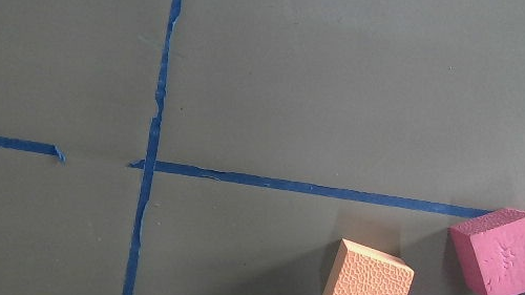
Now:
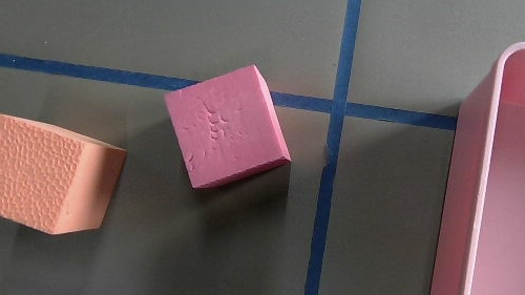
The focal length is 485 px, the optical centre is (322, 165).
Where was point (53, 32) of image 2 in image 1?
[341, 165]
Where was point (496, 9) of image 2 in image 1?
out of view
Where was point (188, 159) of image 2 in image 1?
[487, 282]
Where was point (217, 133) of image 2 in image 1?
[508, 264]
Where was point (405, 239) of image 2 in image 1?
out of view
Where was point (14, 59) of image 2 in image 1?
[311, 186]
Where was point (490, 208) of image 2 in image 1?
out of view
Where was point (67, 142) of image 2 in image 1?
[401, 271]
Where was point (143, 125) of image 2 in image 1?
[412, 239]
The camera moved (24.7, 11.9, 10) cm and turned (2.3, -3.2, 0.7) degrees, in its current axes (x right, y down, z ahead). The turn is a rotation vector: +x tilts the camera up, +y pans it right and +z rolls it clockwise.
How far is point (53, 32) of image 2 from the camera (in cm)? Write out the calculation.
In image 1: (341, 165)
Lens distortion: small
With the camera's turn undone = (341, 165) rotated by (-2.3, 3.2, -0.7) degrees = (368, 184)
Parallax in x = 368 - 53 = 315 px
Pixels from centre = 368 - 322 = 46 px
Depth = (focal length * move right - pixels from centre * move ahead) / parallax = (485 * 24.7 - 46 * 10) / 315 = (11979.5 - 460) / 315 = 11519.5 / 315 = 36.6 cm
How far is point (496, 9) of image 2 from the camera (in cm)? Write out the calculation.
In image 1: out of view, so can't triangulate
Depth by eye ≈ 36.0 cm
